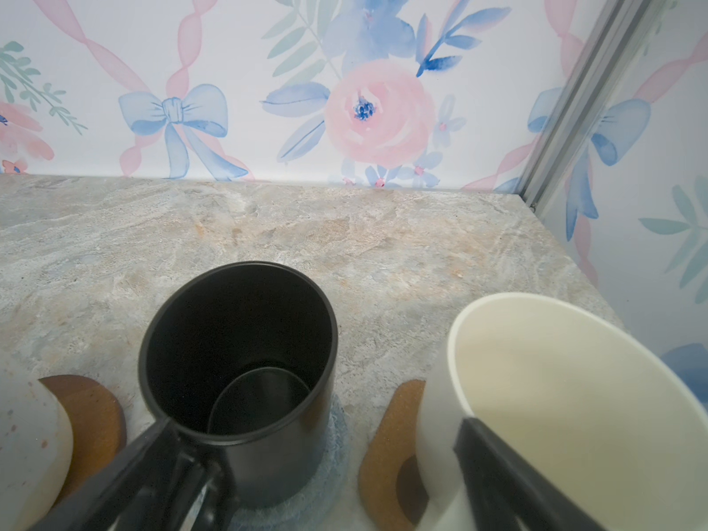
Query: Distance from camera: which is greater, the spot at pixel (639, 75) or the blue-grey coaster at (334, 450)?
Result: The spot at pixel (639, 75), by depth.
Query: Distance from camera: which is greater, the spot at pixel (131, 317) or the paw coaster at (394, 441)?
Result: The spot at pixel (131, 317), by depth.
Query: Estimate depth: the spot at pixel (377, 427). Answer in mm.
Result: Close to 201 millimetres.
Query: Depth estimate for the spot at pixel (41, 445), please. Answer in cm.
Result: Estimated at 12.8 centimetres.
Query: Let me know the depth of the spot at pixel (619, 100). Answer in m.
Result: I'd estimate 0.370 metres.
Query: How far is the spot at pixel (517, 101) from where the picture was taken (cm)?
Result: That's 40.9 centimetres.
